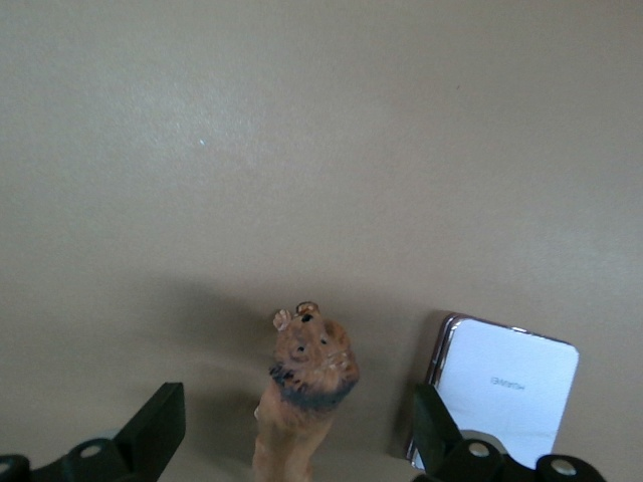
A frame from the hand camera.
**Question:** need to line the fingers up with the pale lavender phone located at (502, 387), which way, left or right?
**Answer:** right

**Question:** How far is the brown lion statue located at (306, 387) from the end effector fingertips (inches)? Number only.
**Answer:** 1.1

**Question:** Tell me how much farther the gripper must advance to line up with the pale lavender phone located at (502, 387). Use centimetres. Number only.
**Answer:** 3.7

